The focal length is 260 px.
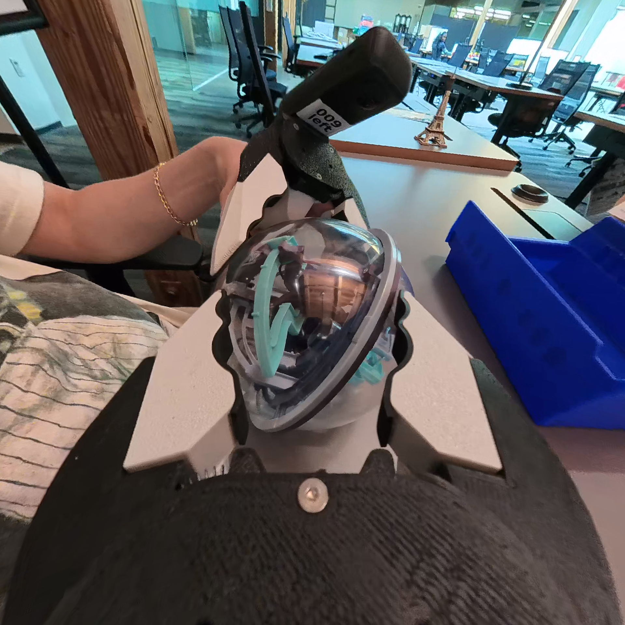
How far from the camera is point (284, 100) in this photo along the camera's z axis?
22.1 cm

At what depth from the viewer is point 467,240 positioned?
369mm

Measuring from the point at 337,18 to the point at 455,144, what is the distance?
20.231 feet

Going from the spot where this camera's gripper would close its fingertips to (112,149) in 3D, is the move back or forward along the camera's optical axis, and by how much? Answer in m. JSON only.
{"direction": "forward", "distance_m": 0.558}

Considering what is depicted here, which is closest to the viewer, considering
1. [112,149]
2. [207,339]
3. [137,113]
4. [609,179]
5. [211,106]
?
[207,339]

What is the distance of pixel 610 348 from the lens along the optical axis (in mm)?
338

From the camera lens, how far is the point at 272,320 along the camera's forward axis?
136 millimetres

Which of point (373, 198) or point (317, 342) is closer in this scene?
point (317, 342)

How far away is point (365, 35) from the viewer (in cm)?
16.0

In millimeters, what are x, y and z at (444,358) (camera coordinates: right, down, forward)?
(44, 15, 87)

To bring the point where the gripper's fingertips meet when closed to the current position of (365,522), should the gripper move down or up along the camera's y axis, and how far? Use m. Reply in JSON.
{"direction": "down", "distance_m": 0.051}

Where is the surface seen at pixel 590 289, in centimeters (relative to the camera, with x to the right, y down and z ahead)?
(40.4, -3.4, 38.1)

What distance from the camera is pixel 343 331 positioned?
12.9 centimetres

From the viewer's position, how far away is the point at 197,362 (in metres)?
0.084

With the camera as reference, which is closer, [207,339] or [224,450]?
[224,450]

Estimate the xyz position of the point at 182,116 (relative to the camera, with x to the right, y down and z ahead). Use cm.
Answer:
(-165.3, -249.3, 333.3)

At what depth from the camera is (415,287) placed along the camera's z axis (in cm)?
38.1

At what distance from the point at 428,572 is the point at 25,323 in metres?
0.263

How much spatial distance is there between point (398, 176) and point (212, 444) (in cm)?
76.0

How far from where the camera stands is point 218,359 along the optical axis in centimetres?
9.1

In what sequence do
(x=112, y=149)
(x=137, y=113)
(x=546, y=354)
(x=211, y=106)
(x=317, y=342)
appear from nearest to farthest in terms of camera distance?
(x=317, y=342) → (x=546, y=354) → (x=137, y=113) → (x=112, y=149) → (x=211, y=106)

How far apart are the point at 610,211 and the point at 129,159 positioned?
1.042 metres

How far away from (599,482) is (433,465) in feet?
0.979

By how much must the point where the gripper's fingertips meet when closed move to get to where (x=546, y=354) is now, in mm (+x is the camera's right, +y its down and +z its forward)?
(216, 53, 90)

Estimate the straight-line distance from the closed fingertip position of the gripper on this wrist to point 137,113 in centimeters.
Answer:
82.5

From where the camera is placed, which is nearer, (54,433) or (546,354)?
(54,433)

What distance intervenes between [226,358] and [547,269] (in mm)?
554
